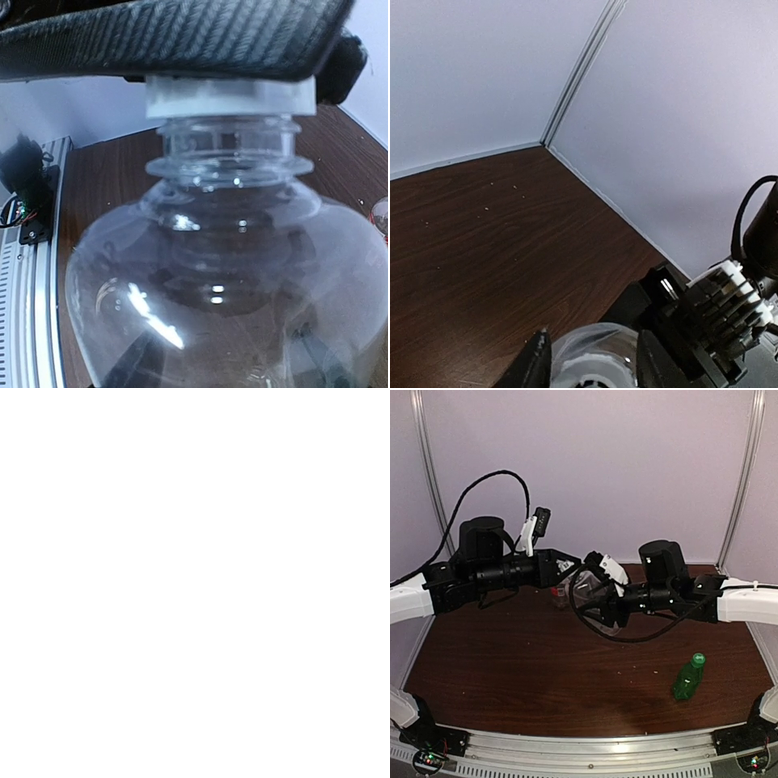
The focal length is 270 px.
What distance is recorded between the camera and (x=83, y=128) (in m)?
0.633

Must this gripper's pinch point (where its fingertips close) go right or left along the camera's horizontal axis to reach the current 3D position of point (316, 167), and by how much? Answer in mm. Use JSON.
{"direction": "right", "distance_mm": 224}

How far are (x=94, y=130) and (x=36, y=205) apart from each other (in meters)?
0.254

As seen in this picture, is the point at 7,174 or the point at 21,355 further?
the point at 7,174

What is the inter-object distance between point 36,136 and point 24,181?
10.51 inches

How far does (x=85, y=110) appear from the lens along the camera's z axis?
1.961 feet

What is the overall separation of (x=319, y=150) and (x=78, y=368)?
0.571 m

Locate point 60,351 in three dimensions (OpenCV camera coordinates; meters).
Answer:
(-0.187, 0.211, 0.303)

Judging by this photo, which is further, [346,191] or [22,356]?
[346,191]

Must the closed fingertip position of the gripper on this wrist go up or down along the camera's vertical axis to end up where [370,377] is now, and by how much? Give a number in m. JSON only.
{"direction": "down", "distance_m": 0.174}

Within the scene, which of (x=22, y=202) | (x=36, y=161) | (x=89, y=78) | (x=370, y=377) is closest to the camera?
(x=370, y=377)

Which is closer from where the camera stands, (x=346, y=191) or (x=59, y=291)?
(x=59, y=291)

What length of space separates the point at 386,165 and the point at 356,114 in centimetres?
20.6

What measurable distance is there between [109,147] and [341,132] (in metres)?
0.536

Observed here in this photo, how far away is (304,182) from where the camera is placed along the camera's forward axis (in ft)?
1.540

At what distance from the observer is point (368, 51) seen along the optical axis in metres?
0.500

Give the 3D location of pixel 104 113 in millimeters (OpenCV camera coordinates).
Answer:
(-217, -189, 612)

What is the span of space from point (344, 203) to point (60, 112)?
2.100 feet

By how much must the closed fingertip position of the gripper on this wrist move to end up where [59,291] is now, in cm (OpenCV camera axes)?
(-21.7, 9.1, 27.4)

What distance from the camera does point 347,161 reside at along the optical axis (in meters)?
0.493

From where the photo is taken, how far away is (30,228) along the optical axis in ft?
1.443

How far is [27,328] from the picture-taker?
32.2cm

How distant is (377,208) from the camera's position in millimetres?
284

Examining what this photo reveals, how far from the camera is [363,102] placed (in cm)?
57.2

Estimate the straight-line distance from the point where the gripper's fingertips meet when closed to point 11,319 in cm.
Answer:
40.5

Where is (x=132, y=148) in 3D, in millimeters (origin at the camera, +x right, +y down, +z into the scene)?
(-133, -98, 584)

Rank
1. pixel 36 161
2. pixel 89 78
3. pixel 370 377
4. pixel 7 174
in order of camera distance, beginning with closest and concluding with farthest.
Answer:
pixel 370 377 < pixel 7 174 < pixel 36 161 < pixel 89 78
